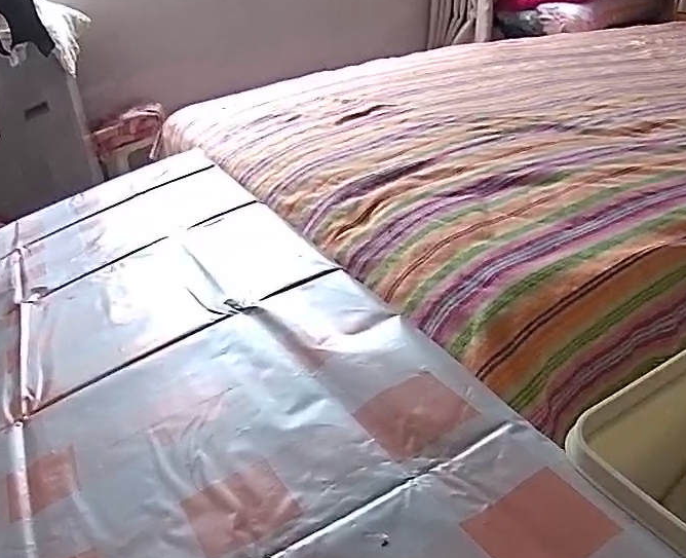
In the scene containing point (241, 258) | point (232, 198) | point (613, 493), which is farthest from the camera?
point (232, 198)

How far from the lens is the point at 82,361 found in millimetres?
503

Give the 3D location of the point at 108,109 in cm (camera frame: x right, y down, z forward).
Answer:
(-99.9, -75.7, 250.6)

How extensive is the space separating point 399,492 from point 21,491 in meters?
0.258

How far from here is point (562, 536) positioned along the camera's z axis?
252mm

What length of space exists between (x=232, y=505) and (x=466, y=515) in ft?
0.412

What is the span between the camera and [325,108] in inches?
45.04

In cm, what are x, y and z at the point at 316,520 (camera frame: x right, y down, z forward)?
(-1.5, 11.8, 29.6)

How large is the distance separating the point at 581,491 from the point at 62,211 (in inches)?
36.62

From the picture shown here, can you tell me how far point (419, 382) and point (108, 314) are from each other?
1.096 ft

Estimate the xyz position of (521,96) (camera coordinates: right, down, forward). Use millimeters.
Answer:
(292, -327, 1033)

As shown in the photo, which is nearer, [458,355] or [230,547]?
[230,547]

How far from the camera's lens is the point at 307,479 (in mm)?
323

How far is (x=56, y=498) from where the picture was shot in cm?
35.2

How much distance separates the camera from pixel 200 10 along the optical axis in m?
2.537

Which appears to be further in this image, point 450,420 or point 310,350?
point 310,350

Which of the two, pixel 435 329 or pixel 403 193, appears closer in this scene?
pixel 435 329

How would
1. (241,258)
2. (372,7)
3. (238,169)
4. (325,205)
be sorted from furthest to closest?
(372,7) > (238,169) > (325,205) > (241,258)

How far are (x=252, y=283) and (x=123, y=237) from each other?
28.6 centimetres

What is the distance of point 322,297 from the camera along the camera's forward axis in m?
0.505

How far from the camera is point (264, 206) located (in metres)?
0.736

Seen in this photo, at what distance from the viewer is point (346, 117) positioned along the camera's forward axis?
1034mm

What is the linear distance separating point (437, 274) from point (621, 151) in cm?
33.9
